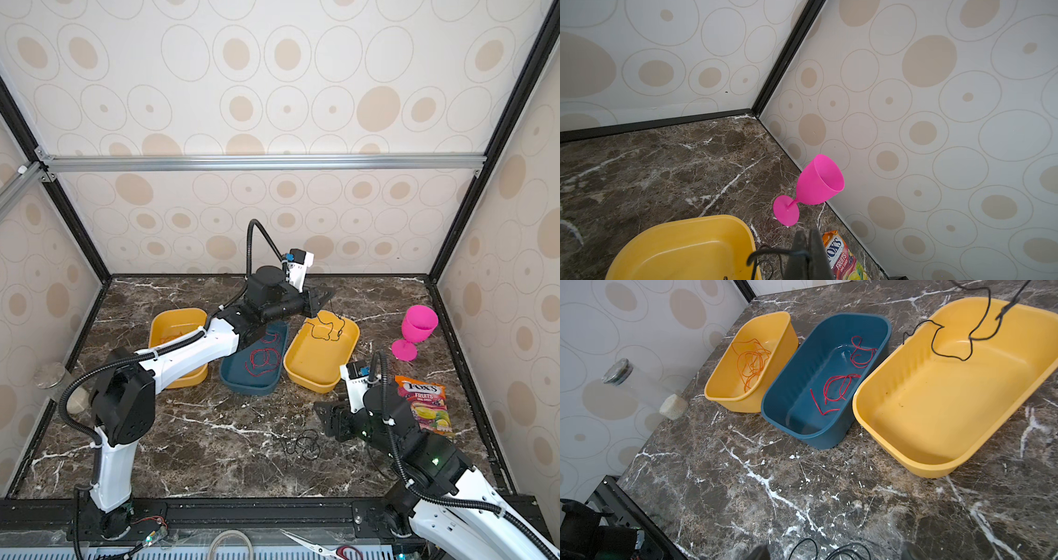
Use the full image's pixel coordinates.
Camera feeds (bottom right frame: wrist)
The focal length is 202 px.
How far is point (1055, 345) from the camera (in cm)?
23.1
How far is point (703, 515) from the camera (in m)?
0.377
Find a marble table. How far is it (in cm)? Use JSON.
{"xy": [733, 480], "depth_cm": 38.6}
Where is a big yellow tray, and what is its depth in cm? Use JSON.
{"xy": [933, 467], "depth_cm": 20.6}
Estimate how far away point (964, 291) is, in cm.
38.8
